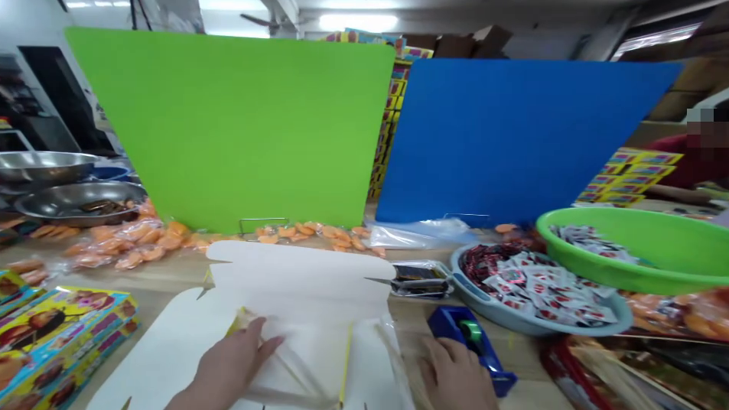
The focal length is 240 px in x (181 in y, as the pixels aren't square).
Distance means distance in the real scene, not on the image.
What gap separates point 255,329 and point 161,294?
13.66 inches

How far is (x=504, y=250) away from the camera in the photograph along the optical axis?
26.50 inches

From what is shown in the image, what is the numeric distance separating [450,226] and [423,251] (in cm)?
20.0

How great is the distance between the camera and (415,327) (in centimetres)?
47.2

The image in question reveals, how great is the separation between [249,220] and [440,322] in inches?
23.83

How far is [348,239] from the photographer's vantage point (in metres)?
0.708

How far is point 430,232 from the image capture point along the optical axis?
838 mm

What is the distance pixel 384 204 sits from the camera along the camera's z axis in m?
0.833

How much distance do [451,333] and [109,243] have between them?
2.683 ft

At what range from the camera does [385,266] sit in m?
0.323

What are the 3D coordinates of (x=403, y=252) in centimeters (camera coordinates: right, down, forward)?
(11.4, 19.1, 73.5)

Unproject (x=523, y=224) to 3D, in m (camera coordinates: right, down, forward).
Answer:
(0.532, 0.096, 0.927)

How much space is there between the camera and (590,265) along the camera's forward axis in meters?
0.549

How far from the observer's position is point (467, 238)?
87.1 cm

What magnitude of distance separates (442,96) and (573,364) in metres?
0.751

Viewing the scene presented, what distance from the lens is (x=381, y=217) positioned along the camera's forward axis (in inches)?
34.21

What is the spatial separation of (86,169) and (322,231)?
0.971 metres

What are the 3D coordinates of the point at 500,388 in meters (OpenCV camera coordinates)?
(0.188, 0.339, 0.342)
